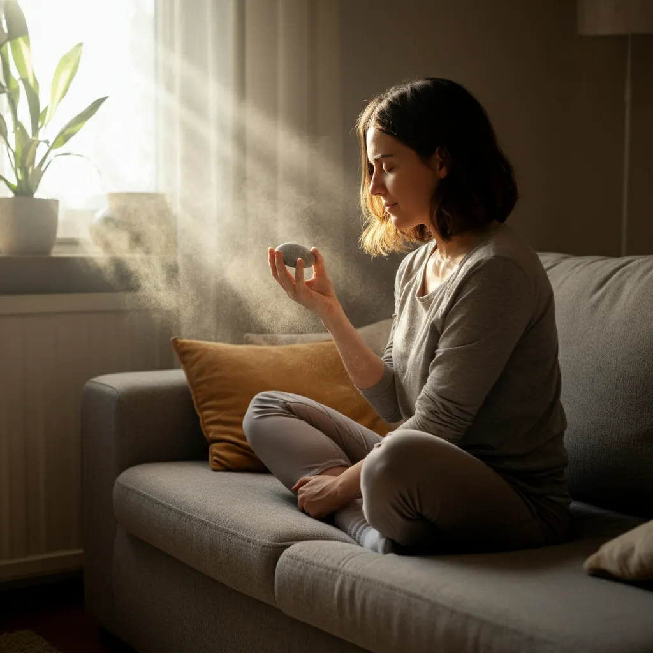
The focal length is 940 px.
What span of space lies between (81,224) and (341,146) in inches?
32.5

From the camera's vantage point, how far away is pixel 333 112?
2871mm

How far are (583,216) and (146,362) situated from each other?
1.82 m

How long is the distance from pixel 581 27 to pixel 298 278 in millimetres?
1976

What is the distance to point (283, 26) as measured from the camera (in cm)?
273

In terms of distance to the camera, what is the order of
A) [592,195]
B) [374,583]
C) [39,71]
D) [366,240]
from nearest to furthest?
1. [374,583]
2. [366,240]
3. [39,71]
4. [592,195]

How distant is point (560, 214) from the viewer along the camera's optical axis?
3.55m

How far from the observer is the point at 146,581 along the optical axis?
1952 millimetres

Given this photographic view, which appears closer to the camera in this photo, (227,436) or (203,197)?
(227,436)

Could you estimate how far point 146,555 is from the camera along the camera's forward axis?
1959 mm

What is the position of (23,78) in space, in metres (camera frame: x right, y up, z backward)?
(-0.79, 0.65, -2.46)

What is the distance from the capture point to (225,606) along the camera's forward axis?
1.68 meters

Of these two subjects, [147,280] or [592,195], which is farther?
[592,195]

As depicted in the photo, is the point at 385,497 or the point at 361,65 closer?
the point at 385,497

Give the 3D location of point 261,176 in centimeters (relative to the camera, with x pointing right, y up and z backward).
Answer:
(-19, 44, -275)

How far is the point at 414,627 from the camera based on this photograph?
119 centimetres

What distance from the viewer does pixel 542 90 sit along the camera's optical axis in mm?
3455

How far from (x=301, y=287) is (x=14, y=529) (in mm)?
1184

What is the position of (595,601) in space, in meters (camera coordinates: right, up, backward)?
(0.33, -0.34, -1.15)

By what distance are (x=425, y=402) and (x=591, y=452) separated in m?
0.43

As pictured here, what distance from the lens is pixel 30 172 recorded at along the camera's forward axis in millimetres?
2523

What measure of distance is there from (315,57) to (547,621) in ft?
6.97

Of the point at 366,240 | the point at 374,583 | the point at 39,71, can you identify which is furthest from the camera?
the point at 39,71
